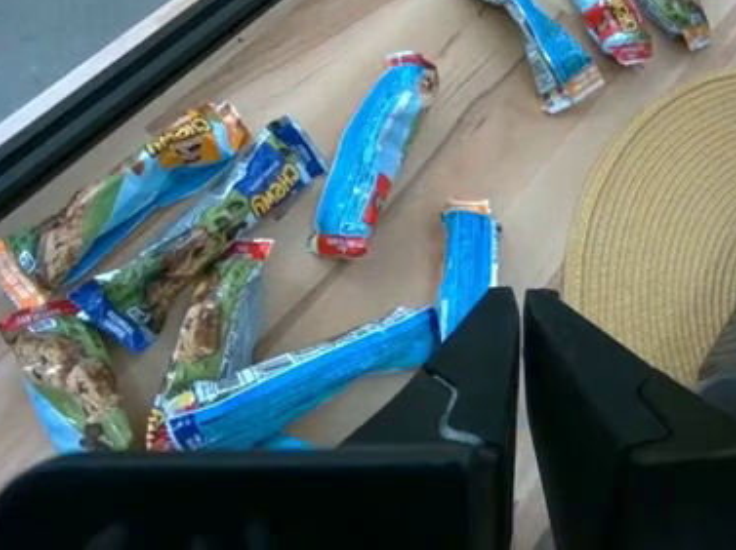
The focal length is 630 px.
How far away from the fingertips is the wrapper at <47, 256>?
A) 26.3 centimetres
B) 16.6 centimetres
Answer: A
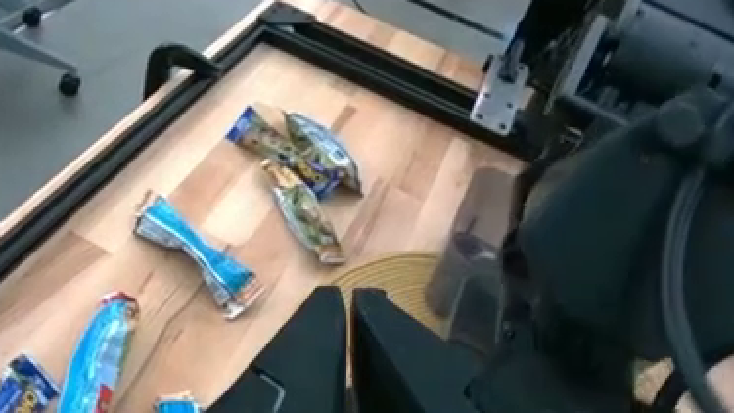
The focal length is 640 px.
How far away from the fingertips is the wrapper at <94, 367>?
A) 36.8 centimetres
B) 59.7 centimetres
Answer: A
